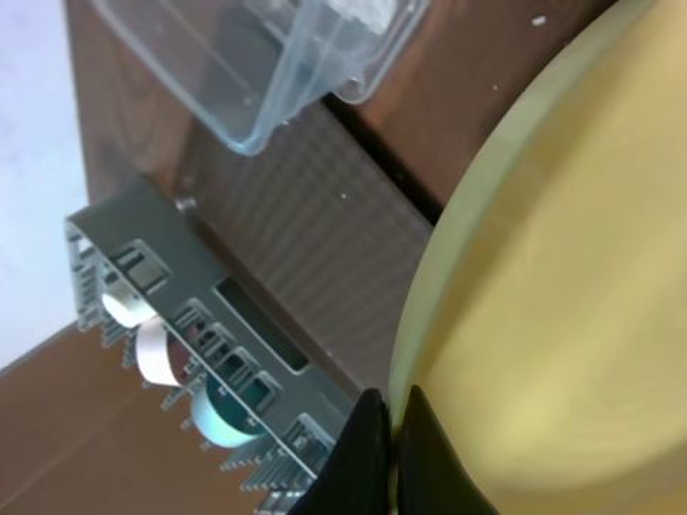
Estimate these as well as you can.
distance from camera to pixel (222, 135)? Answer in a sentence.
Looking through the camera, pixel (222, 135) is about 0.250 metres away.
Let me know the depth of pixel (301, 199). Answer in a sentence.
Pixel (301, 199) lies at roughly 0.418 metres from the camera.
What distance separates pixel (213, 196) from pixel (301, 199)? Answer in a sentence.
The distance separating pixel (213, 196) and pixel (301, 199) is roughly 0.140 metres.
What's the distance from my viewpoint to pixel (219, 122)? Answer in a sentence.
The depth of pixel (219, 122) is 0.249 metres.
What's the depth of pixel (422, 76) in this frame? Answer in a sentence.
The depth at pixel (422, 76) is 0.274 metres.
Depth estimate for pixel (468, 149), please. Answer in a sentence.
The image puts pixel (468, 149) at a depth of 0.283 metres.
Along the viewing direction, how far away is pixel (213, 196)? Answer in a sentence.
The z-distance from the camera to pixel (213, 196) is 0.514 metres.
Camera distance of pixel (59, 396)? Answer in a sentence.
In this image, the depth of pixel (59, 396) is roughly 1.065 metres.
